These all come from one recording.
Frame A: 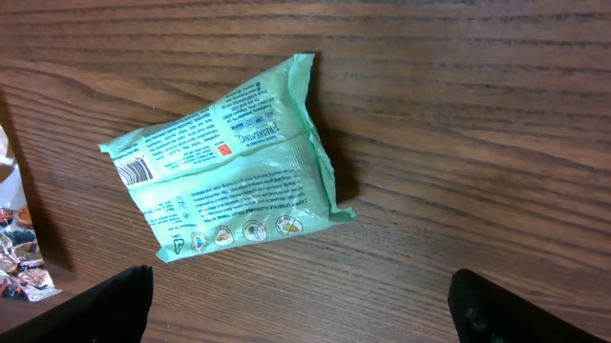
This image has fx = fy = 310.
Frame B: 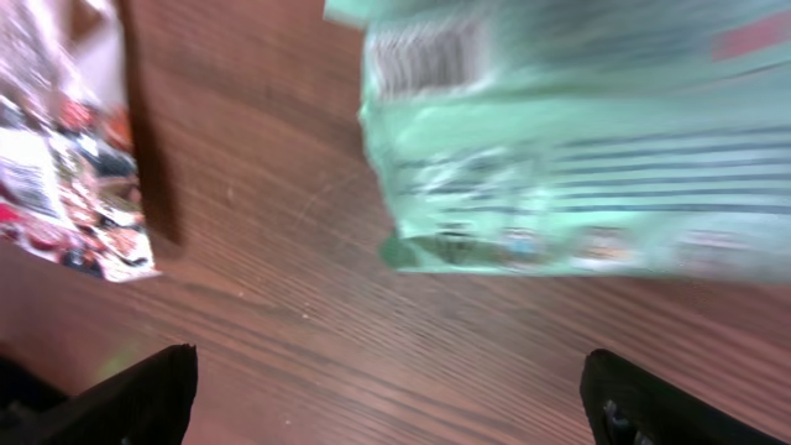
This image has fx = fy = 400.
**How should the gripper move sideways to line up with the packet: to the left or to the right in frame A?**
left

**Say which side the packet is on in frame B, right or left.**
left

